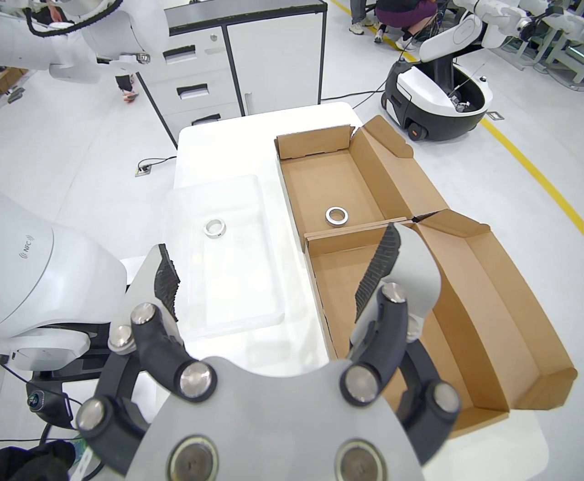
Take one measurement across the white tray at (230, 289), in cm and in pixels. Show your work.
Actual span ≈ 32.4 cm
Opposite edges: (206, 183), (234, 332)
Span in pixels = √((234 - 206)² + (332 - 183)²) = 152 px
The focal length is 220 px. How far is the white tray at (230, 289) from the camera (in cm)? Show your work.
Depth = focal length · actual span / span in pixels = 220 · 32.4 / 152 = 46.9 cm
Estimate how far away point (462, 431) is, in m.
0.248
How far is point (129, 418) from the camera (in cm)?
6.3
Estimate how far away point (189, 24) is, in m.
0.736
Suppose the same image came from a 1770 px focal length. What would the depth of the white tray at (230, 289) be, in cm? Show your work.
Depth = focal length · actual span / span in pixels = 1770 · 32.4 / 152 = 377.3 cm
